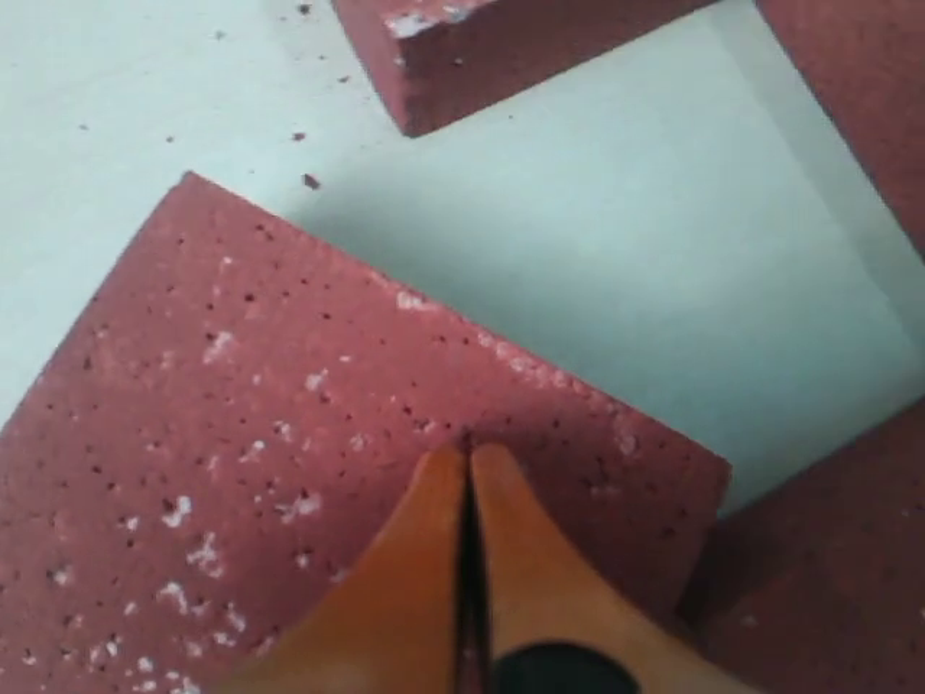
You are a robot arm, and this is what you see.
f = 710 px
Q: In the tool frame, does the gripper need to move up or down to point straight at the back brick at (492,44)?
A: up
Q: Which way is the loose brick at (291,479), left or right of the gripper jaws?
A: left
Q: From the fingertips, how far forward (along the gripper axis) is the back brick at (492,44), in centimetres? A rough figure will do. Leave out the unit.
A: 8
